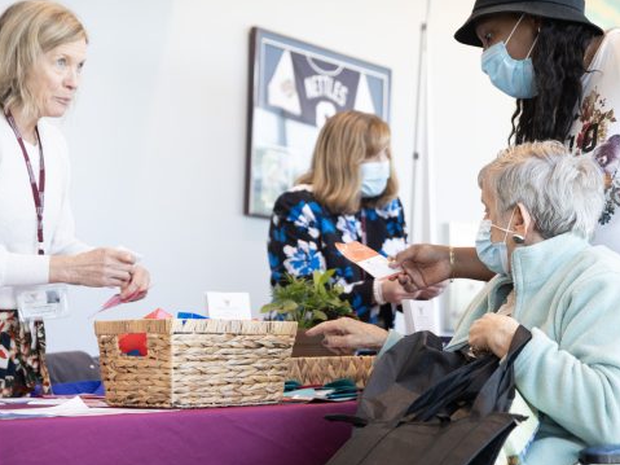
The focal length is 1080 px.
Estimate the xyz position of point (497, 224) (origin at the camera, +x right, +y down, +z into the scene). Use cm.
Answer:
(36, -1, 205)

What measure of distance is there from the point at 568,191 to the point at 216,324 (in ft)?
2.27

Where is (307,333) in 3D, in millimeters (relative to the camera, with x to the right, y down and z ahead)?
(-6, 236, 2539)

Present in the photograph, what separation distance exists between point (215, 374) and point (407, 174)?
420 cm

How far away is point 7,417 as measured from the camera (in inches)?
66.8

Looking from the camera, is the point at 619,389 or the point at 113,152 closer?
the point at 619,389

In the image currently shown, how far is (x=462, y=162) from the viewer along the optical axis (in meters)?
6.51

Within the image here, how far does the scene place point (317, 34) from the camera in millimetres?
5674

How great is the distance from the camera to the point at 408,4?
6.21 meters

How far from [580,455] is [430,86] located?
4.09 m

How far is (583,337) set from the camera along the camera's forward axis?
5.84 feet

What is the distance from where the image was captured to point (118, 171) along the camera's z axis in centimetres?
480

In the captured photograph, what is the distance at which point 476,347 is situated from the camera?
1.87 m

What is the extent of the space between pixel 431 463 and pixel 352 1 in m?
4.55

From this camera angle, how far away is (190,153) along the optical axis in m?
5.10

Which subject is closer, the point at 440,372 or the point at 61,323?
the point at 440,372

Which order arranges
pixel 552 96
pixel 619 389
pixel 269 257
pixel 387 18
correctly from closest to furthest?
1. pixel 619 389
2. pixel 552 96
3. pixel 269 257
4. pixel 387 18

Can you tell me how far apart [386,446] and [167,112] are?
3.50 metres

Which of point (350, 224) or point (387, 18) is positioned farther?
point (387, 18)

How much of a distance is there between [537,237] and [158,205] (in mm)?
3158

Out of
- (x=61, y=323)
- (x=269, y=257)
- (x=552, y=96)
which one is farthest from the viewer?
(x=61, y=323)

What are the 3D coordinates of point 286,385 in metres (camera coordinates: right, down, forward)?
(-0.05, 0.33, 2.38)

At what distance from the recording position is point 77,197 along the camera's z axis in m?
4.64
